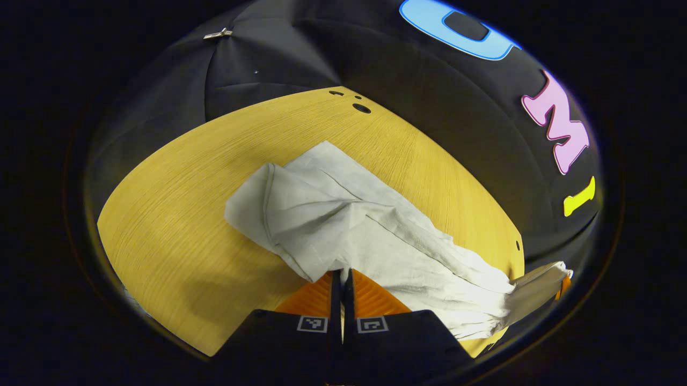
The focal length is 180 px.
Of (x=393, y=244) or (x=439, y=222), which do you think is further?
(x=439, y=222)

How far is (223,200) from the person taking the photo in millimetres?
139

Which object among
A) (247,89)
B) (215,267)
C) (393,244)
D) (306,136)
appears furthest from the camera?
(247,89)

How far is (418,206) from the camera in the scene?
0.784ft

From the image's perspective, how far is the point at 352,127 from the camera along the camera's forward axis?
300mm

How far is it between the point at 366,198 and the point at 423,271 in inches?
4.76

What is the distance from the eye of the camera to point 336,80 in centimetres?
39.3

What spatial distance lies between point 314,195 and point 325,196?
0.040 ft

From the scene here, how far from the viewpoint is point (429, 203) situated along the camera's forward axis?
255mm

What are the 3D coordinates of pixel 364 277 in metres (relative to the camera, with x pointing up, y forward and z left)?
(-0.071, 0.115, -0.016)

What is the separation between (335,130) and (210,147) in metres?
0.199

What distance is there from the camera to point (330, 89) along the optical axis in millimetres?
402

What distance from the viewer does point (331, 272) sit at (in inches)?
4.78

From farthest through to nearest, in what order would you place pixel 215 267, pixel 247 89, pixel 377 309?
pixel 247 89, pixel 215 267, pixel 377 309

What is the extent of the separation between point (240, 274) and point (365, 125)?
0.344 meters

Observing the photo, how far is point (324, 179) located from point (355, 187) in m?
0.038

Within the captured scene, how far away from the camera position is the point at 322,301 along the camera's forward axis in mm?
82

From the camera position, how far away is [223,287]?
3.77 inches

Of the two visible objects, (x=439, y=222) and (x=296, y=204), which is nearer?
(x=296, y=204)

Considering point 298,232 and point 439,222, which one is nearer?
point 298,232

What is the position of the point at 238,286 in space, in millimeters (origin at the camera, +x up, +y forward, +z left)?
(-84, 103, 86)

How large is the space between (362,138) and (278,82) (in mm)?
328

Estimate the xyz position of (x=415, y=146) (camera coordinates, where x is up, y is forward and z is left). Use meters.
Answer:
(0.131, 0.361, -0.168)
